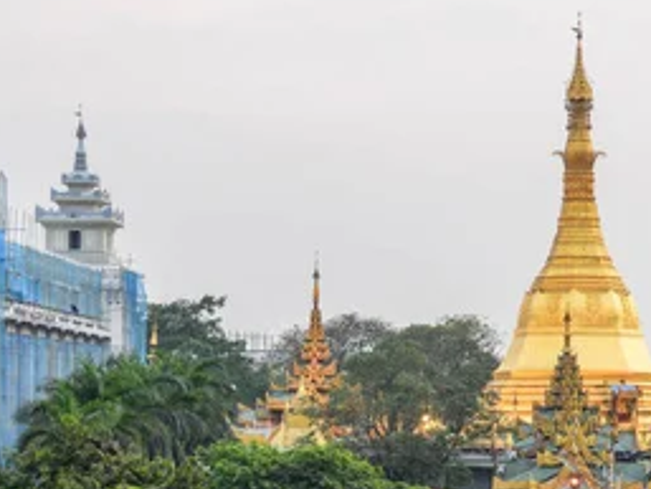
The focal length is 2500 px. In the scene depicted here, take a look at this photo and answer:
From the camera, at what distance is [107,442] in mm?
68337

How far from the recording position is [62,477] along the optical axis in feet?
202

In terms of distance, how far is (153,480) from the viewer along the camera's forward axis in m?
64.4

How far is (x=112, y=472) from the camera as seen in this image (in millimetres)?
63569
